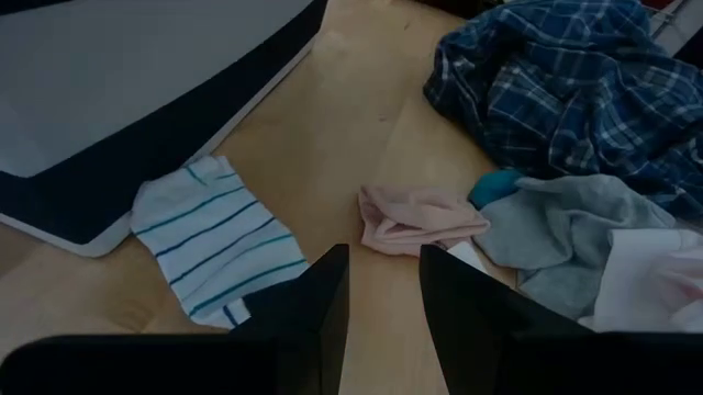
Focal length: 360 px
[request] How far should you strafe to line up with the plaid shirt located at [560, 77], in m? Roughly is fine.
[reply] I'd say 0.19 m to the right.
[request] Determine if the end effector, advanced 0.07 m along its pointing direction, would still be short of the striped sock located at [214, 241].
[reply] Yes
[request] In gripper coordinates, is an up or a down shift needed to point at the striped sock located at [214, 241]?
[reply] Go down.
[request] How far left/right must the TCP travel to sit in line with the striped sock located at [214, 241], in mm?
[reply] My estimate is 104 mm to the left.
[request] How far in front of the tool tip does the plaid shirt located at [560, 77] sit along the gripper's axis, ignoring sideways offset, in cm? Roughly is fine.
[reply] I'd say 26 cm.
